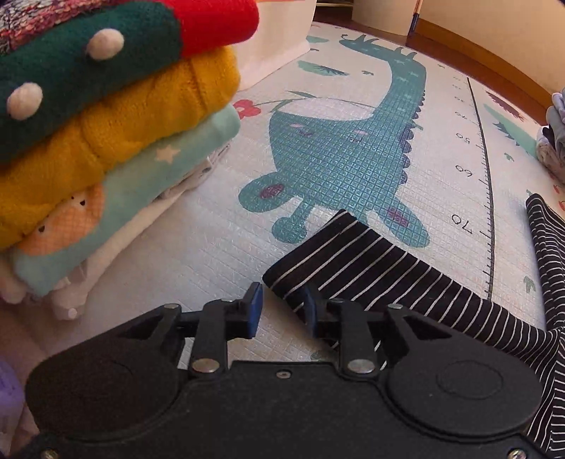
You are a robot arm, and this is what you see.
The point at (83,322) appears at a camera distance of 0.154 metres.
In terms of distance to the camera, between the point at (434,120) and the point at (115,246) the larger belongs to the point at (434,120).
The point at (175,203) sits 0.225 metres from the camera.
